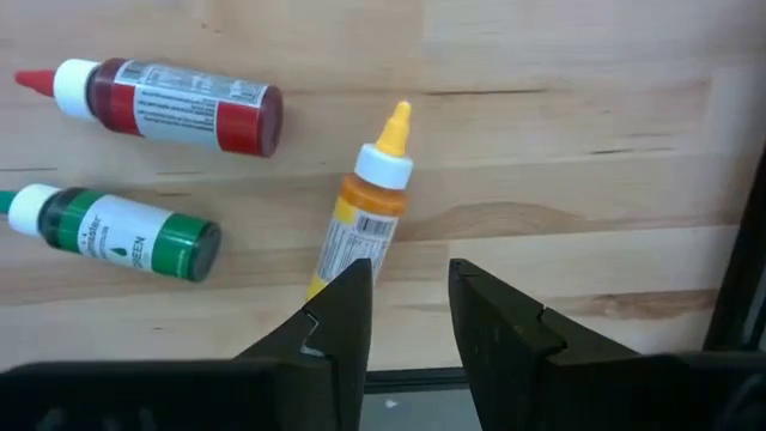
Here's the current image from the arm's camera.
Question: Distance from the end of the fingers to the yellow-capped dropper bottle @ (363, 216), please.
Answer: 0.083 m

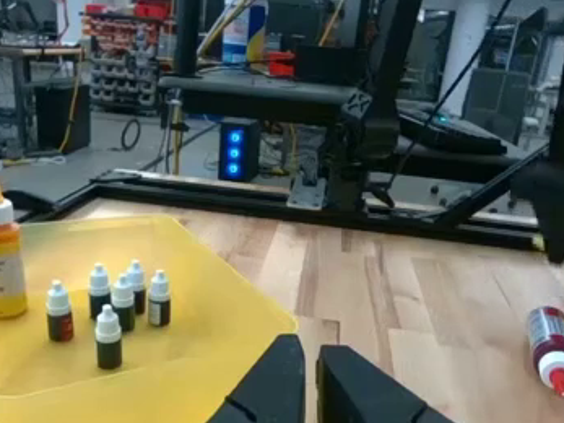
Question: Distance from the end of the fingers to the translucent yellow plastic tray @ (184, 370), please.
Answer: 0.232 m

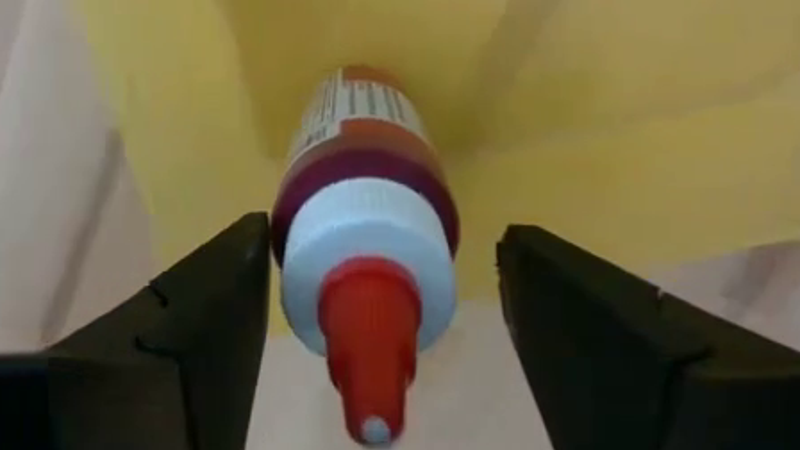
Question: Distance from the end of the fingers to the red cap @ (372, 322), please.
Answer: 0.038 m

